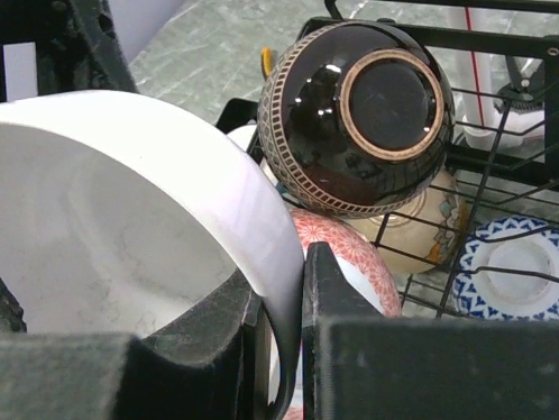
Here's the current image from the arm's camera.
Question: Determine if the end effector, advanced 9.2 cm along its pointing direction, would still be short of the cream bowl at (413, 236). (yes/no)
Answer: yes

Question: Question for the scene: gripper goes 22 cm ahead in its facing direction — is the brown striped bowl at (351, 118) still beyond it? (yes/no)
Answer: no

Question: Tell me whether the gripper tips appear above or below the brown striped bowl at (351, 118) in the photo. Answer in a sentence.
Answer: In the photo, the gripper tips are below the brown striped bowl at (351, 118).

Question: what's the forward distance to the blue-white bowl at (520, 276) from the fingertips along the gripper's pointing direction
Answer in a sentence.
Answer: That'd be 10.5 cm.

